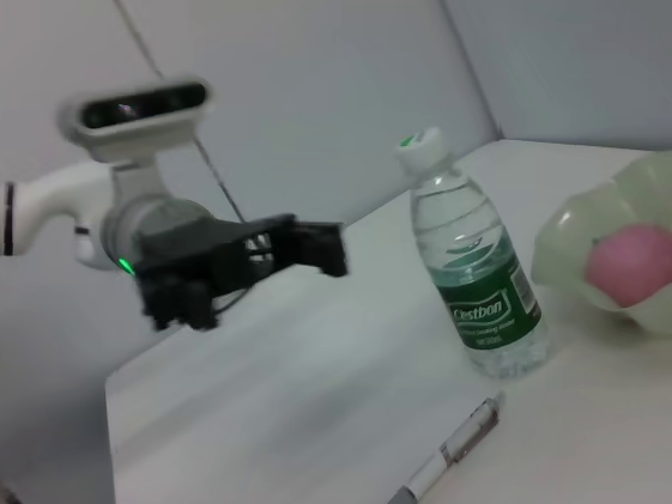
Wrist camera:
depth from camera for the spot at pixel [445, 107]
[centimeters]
97.5 centimeters
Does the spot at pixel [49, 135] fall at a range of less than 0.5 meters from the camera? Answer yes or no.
no
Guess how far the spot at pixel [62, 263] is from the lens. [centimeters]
85.7 centimeters
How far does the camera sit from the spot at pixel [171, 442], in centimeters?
65.9 centimeters
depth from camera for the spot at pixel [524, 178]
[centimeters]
81.8 centimeters
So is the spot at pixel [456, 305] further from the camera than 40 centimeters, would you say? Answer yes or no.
yes
